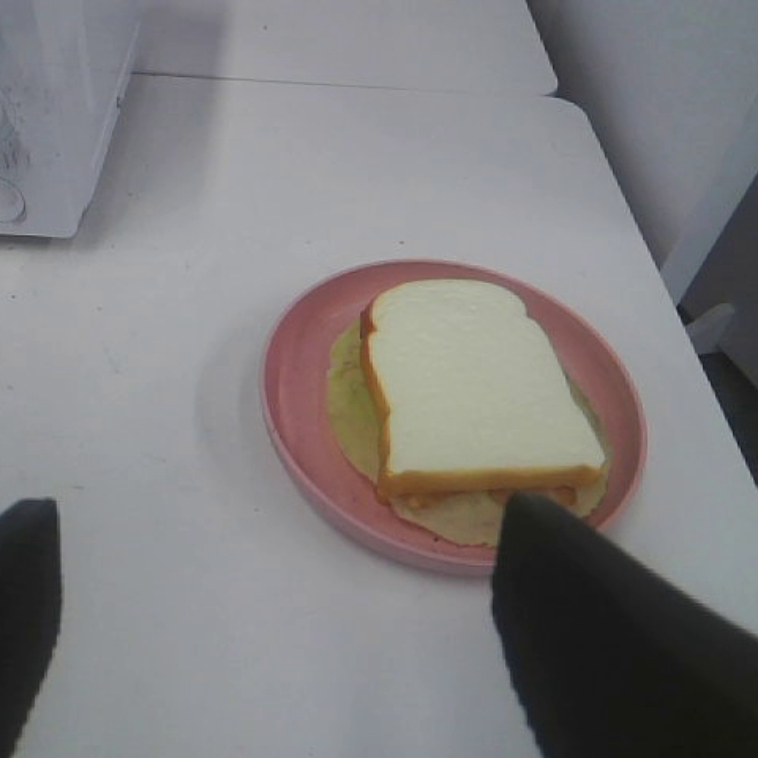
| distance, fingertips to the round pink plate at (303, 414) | 32.3 cm. |
